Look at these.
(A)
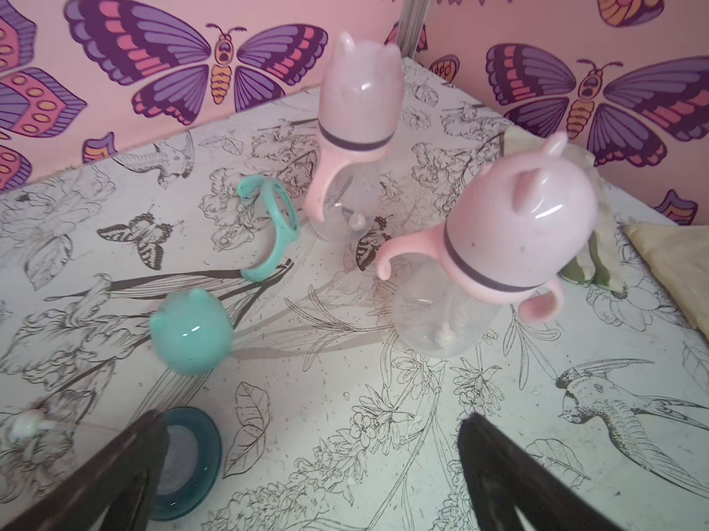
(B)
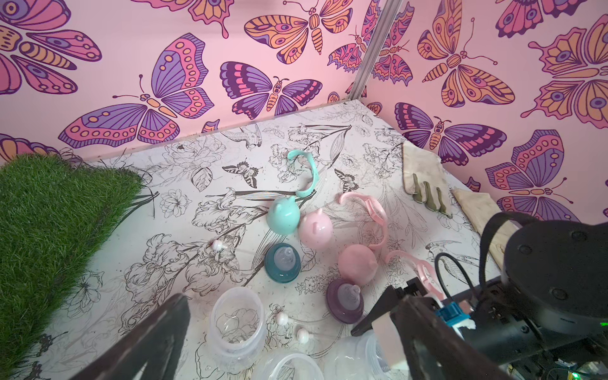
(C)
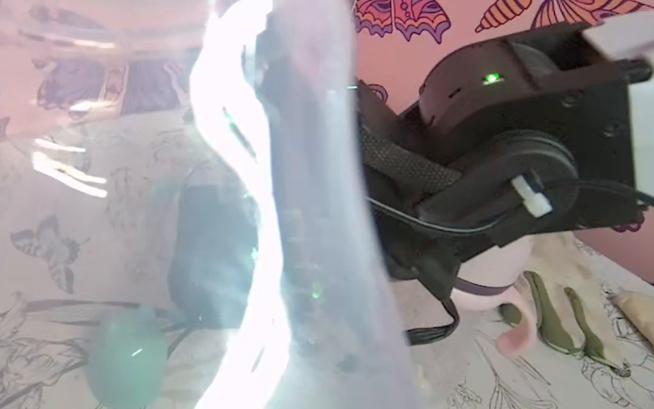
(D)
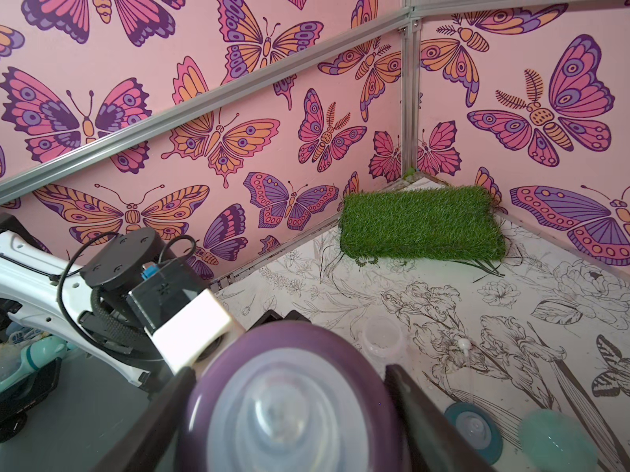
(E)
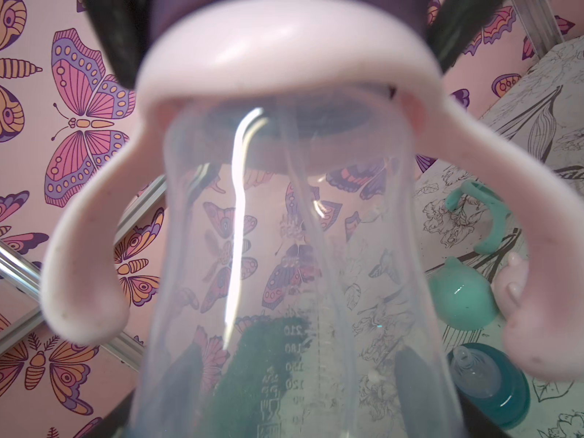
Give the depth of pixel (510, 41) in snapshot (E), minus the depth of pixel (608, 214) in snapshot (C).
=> 30.2 centimetres
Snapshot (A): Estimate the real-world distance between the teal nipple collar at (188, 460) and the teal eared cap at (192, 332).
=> 8.6 centimetres
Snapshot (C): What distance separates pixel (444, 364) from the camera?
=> 55.5 centimetres
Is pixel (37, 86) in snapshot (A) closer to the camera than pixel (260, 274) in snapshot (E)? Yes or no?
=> No
